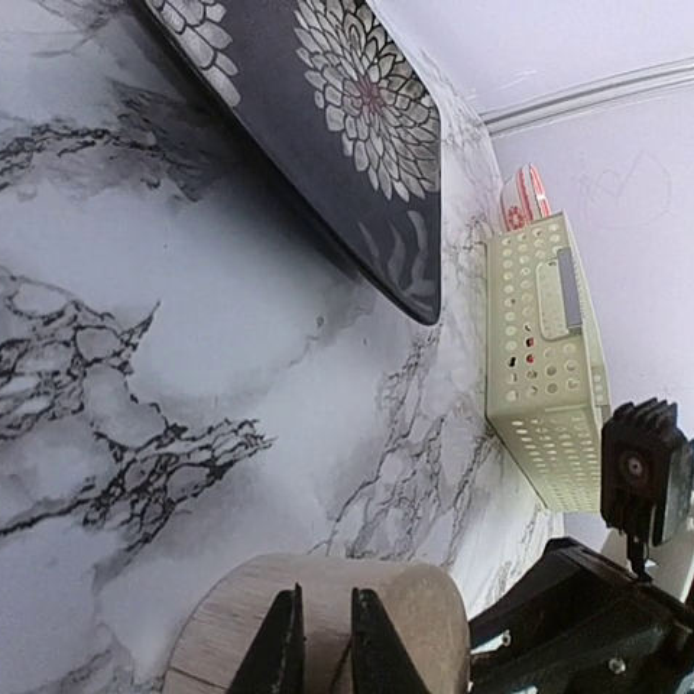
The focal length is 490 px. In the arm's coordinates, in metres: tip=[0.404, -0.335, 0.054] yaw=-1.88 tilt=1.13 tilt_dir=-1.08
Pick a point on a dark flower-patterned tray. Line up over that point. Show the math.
Dark flower-patterned tray: at (311, 75)
Spot straight below the gripper: (187, 583)
Offset right in the image ≈ 0.044 m
Offset up in the image ≈ 0.208 m
Image right, in the arm's axes = (cos(yaw), sin(yaw)) = (cos(-1.88), sin(-1.88)) = (-0.304, -0.953)
Image up, in the arm's axes = (-sin(yaw), cos(yaw)) = (0.953, -0.304)
Move = offset right · image right + offset up · image up = 0.044 · (-0.304, -0.953) + 0.208 · (0.953, -0.304) = (0.185, -0.105) m
New position = tip + move = (0.404, -0.335) + (0.185, -0.105) = (0.589, -0.440) m
Distance to move = √(0.185² + (-0.105)²) = 0.213 m
Lined up before the move (within 0.02 m)? 0.213 ≥ 0.02, so no
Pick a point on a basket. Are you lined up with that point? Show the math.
Basket: at (547, 369)
Spot straight below the gripper: (187, 583)
Offset right in the image ≈ 0.269 m
Offset up in the image ≈ 0.105 m
Image right, in the arm's axes = (cos(yaw), sin(yaw)) = (cos(-1.88), sin(-1.88)) = (-0.304, -0.953)
Image up, in the arm's axes = (-sin(yaw), cos(yaw)) = (0.953, -0.304)
Move = offset right · image right + offset up · image up = 0.269 · (-0.304, -0.953) + 0.105 · (0.953, -0.304) = (0.018, -0.288) m
New position = tip + move = (0.404, -0.335) + (0.018, -0.288) = (0.422, -0.623) m
Distance to move = √(0.018² + (-0.288)²) = 0.289 m
Lined up (within 0.02 m)? 0.289 ≥ 0.02, so no
